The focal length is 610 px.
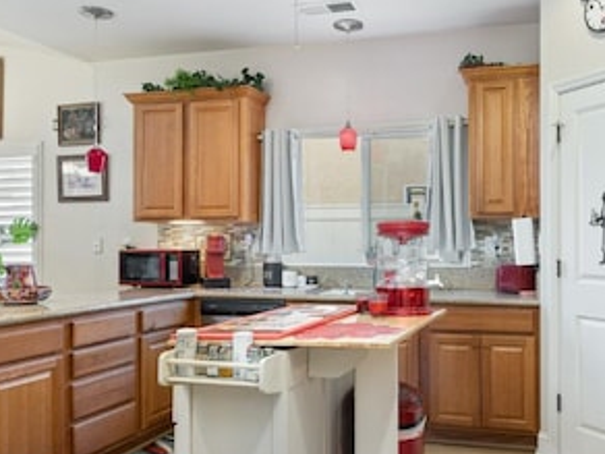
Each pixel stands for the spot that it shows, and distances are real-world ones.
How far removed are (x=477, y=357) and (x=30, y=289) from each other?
255 cm

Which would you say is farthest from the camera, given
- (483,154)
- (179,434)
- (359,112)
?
(359,112)

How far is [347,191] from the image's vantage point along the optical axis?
4777 mm

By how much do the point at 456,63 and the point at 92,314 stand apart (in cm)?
301

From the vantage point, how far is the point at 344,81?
4849 mm

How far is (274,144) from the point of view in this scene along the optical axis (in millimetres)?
4910

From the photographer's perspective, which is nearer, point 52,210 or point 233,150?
point 233,150

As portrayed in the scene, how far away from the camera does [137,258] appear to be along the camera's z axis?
4898mm

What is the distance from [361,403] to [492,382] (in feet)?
5.59

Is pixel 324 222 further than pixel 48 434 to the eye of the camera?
Yes

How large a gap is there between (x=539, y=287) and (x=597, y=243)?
535 millimetres

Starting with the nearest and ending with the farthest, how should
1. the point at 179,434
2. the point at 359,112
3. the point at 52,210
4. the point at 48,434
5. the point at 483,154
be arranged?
the point at 179,434
the point at 48,434
the point at 483,154
the point at 359,112
the point at 52,210

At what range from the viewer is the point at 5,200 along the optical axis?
5920 mm

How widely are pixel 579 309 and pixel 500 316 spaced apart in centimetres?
51

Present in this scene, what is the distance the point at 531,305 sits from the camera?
3.52m

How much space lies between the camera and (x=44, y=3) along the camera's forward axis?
14.6ft

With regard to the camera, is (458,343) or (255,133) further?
(255,133)

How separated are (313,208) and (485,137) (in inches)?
58.3

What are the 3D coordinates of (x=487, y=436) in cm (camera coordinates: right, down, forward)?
(117, 132, 365)

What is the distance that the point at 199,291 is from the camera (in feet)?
14.9

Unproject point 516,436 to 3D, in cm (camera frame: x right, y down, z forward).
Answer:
(133, 129, 355)

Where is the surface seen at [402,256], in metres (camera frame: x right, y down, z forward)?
(0.45, 0.13, 2.64)

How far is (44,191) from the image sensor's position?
5800 millimetres
